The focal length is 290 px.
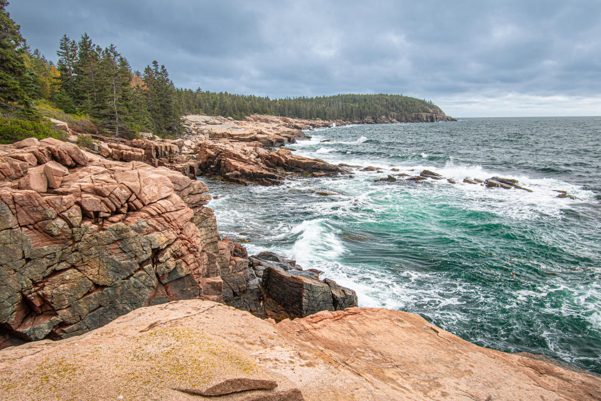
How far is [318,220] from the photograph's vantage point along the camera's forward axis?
24.9 meters

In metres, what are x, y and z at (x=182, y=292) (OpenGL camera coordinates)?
(-4.31, -3.35, -10.57)

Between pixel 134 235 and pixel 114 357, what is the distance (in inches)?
220

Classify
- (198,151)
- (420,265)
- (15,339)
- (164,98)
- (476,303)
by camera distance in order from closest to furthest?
(15,339), (476,303), (420,265), (198,151), (164,98)

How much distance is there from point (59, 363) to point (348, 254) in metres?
16.2

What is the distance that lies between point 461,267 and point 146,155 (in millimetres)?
31951

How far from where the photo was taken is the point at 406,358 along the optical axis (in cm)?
728

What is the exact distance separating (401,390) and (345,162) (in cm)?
4976

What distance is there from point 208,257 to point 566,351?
50.4 feet

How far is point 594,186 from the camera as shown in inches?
1324

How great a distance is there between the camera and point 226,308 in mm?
7629

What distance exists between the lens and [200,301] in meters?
7.85

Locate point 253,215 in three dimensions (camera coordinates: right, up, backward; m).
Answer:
(-4.34, -1.35, -26.58)

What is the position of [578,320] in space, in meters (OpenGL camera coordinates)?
(12.55, -5.41, -13.07)

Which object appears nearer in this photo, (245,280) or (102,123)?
(245,280)

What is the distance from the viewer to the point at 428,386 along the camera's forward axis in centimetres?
630

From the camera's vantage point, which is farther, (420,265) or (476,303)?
(420,265)

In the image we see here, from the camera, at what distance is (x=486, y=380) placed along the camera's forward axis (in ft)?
22.4

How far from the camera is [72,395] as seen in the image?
395 cm

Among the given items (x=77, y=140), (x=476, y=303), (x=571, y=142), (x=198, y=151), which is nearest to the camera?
(x=476, y=303)

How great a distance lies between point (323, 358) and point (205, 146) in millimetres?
45150

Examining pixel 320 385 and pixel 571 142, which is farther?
pixel 571 142

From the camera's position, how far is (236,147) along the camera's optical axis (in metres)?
50.5
